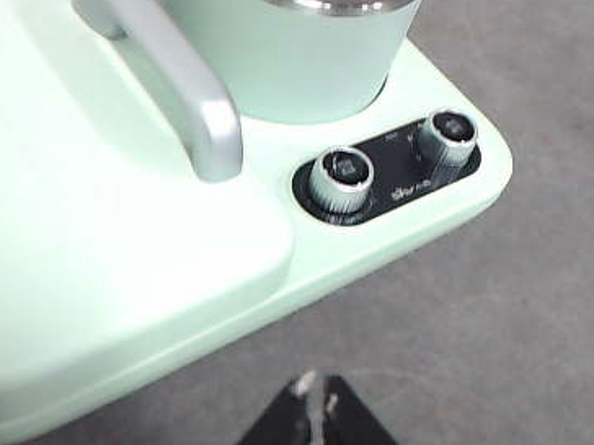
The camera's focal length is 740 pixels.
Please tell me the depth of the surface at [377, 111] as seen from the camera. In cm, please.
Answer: 46.2 cm.
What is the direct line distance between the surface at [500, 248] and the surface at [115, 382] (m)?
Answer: 0.278 m
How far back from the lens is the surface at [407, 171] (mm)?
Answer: Maybe 431 mm.
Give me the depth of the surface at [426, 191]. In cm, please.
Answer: Somewhere near 42.7 cm.
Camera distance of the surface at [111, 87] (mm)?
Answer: Roughly 378 mm.
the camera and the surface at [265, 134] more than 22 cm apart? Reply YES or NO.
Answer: YES
